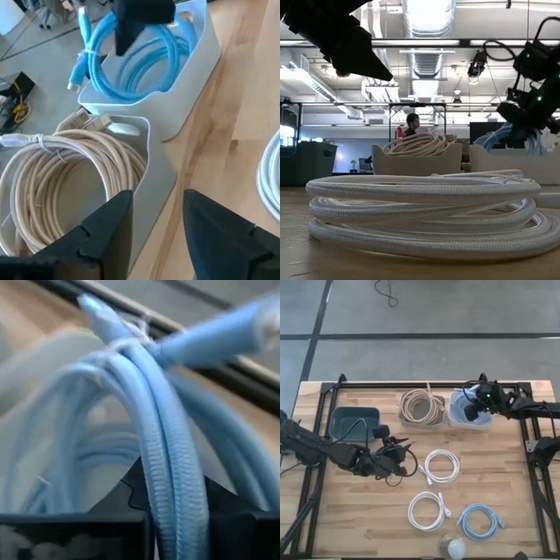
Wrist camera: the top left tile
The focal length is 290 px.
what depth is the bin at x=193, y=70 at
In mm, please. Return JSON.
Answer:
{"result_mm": 414}
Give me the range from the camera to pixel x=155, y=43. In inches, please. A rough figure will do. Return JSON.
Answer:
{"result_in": 19}
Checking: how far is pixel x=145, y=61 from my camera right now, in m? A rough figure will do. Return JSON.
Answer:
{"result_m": 0.48}
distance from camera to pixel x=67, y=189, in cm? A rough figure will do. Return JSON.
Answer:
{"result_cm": 37}
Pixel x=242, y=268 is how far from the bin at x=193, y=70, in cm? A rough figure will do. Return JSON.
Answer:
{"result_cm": 38}
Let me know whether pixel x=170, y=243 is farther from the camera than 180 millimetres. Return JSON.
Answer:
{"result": true}
